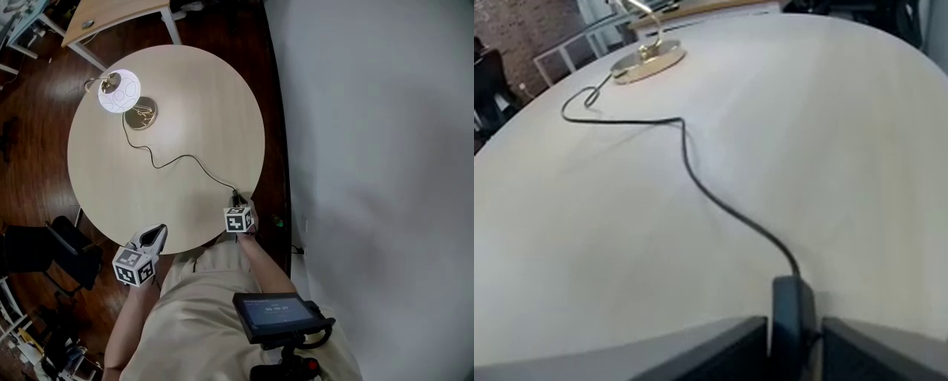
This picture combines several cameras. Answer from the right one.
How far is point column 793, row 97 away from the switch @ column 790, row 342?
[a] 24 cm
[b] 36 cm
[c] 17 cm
[a]

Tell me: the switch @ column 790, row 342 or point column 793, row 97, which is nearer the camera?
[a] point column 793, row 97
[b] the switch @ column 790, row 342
[b]

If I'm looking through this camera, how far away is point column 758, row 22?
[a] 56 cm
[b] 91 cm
[a]

